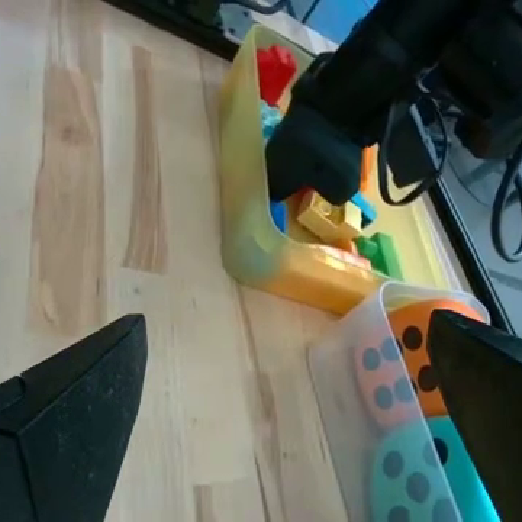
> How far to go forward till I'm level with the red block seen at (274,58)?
37.0 cm
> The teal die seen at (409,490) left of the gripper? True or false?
false
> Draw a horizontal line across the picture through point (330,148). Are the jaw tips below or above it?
below
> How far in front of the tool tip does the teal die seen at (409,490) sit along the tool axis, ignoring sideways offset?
11.1 cm
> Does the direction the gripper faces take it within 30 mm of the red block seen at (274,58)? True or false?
false
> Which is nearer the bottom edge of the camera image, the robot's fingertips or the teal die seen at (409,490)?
the teal die seen at (409,490)
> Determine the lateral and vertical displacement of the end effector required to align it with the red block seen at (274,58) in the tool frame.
0.6 cm right; 7.5 cm up
